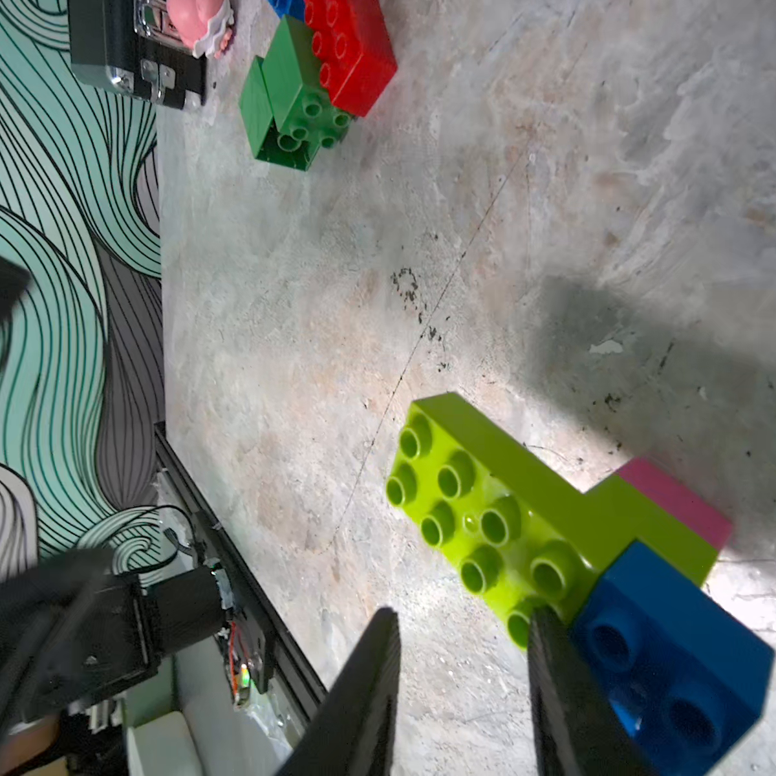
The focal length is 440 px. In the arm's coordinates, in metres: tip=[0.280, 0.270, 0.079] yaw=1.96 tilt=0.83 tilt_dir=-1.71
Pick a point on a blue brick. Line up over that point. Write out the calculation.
Blue brick: at (676, 645)
Going straight down, the gripper lands at: (490, 610)
Error right in the image ≈ 0.041 m
Error up in the image ≈ 0.010 m, after correcting for the viewing angle (in raw pixels, the point is below the landing spot)
Image right, in the arm's axes = (cos(yaw), sin(yaw)) = (cos(1.96), sin(1.96)) = (-0.379, 0.925)
Image up, in the arm's axes = (-sin(yaw), cos(yaw)) = (-0.925, -0.379)
Move = error right * image right + error up * image up = 0.041 * (-0.379, 0.925) + 0.010 * (-0.925, -0.379) = (-0.025, 0.034) m
Target = tip + move = (0.280, 0.270) + (-0.025, 0.034) = (0.255, 0.304) m
Length of the move = sqrt((-0.025)^2 + 0.034^2) = 0.042 m
Already lined up (within 0.02 m)? 0.042 >= 0.02, so no
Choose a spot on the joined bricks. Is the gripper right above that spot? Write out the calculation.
Joined bricks: at (513, 510)
Going straight down, the gripper lands at: (490, 610)
Error right in the image ≈ 0.007 m
Error up in the image ≈ 0.024 m
Image right, in the arm's axes = (cos(yaw), sin(yaw)) = (cos(1.96), sin(1.96)) = (-0.379, 0.925)
Image up, in the arm's axes = (-sin(yaw), cos(yaw)) = (-0.925, -0.379)
Move = error right * image right + error up * image up = 0.007 * (-0.379, 0.925) + 0.024 * (-0.925, -0.379) = (-0.025, -0.003) m
Target = tip + move = (0.280, 0.270) + (-0.025, -0.003) = (0.255, 0.267) m
Length of the move = sqrt((-0.025)^2 + (-0.003)^2) = 0.025 m
Lined up (within 0.02 m)? 0.025 >= 0.02, so no
